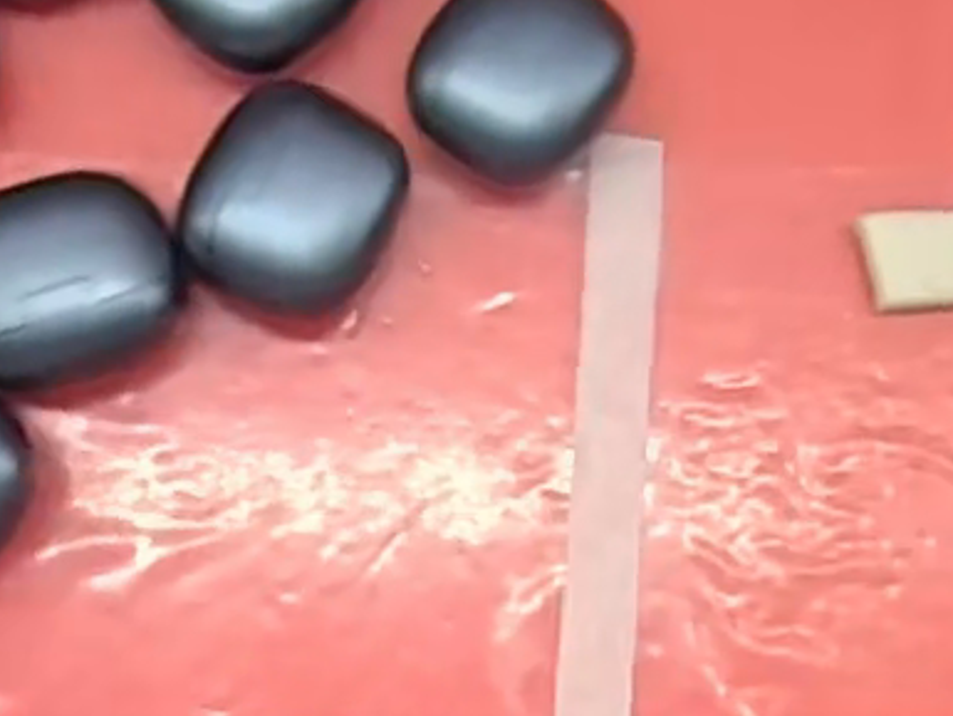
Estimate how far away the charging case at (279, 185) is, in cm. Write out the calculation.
Edge pixels: (349, 103), (236, 304)
Actual size: about 5.9 cm
Size in pixels = sqrt((349 - 236)^2 + (304 - 103)^2) = 231 px
Focal length: about 1410 px
Distance from the camera = focal length * actual size / size in pixels = 1410 * 5.9 / 231 = 36.0 cm
